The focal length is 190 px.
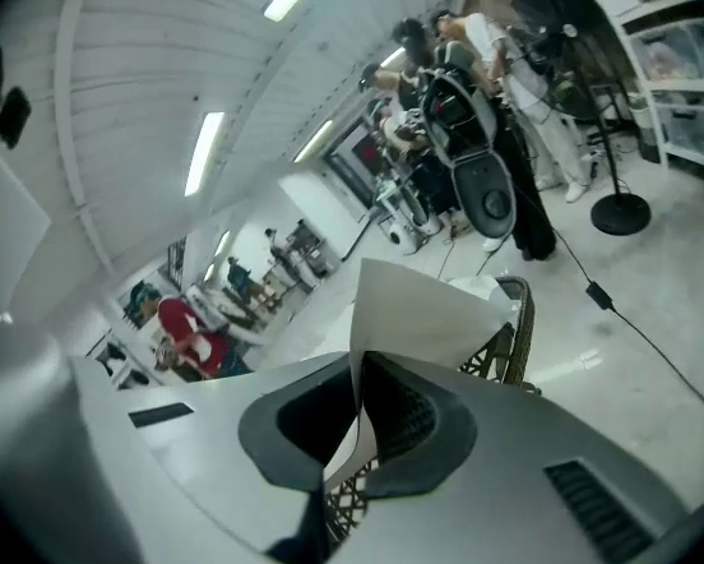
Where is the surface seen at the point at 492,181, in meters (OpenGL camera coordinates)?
(0.726, 0.500, -0.765)

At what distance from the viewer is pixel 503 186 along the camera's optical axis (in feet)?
2.434

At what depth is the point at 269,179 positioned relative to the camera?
378.1cm

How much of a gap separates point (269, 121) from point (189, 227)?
2.486 meters

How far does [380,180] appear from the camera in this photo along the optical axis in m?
2.560

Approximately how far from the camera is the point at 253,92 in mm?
1604

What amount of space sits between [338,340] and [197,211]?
14.018ft

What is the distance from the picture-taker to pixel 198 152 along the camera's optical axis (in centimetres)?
150.6

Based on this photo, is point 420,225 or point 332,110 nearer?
point 420,225

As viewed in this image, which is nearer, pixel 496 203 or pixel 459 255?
pixel 496 203

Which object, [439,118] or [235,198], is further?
[235,198]

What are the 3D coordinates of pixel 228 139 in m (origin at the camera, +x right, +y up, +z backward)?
(-1.822, 1.973, -2.088)

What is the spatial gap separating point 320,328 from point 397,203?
206.5cm

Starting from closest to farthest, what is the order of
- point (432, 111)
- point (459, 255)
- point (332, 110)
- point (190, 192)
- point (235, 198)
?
point (432, 111) < point (459, 255) < point (190, 192) < point (332, 110) < point (235, 198)

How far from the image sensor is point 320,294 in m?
3.910

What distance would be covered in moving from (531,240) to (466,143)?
71.1 cm

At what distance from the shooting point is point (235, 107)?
1.696 metres

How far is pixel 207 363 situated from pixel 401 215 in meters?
2.632

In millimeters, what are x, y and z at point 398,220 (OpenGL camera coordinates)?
(598, 792, -2347)

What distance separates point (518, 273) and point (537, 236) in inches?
10.80

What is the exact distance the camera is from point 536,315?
2.534 ft

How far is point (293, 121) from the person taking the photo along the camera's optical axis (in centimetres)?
299.3

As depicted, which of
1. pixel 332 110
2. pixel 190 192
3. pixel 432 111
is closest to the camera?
pixel 432 111
